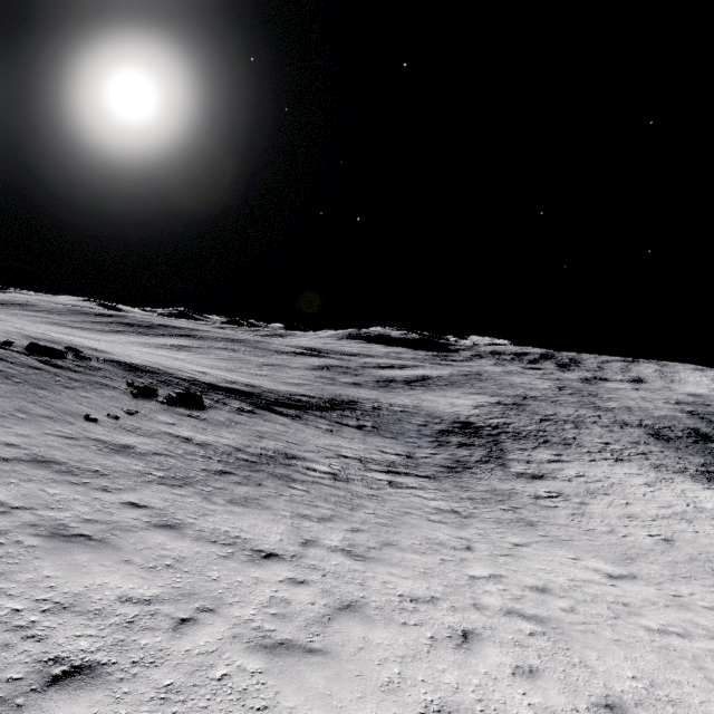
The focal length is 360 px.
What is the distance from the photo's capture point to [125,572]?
5.64 m

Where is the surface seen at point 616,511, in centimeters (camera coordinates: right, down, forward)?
(1429, 851, 1967)

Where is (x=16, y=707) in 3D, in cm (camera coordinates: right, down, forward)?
(-309, 318, 324)

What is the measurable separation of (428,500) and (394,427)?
15.7 meters

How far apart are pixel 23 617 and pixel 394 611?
18.1 feet

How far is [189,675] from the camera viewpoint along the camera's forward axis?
4094 millimetres

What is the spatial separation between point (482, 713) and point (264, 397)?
2958 centimetres

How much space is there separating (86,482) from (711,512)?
30.0 meters

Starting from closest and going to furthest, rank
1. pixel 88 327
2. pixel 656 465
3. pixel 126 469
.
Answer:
pixel 126 469, pixel 656 465, pixel 88 327

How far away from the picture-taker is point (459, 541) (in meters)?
12.2

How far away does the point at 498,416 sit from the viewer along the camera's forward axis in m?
44.8

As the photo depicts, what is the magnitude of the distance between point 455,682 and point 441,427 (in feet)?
104

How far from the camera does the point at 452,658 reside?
566cm

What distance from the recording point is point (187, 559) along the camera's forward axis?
21.5 feet

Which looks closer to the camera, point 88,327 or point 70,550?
point 70,550

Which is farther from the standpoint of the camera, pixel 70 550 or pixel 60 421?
pixel 60 421

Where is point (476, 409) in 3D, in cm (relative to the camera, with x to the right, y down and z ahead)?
(1607, 710, 4784)

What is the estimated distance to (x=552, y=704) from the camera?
5086mm

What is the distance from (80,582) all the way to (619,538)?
19.7 m

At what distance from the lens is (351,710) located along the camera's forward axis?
4.18 meters

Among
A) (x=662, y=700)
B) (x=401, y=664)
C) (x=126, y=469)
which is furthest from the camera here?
(x=126, y=469)

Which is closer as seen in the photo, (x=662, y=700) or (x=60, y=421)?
(x=662, y=700)

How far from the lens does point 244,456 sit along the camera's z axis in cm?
1588
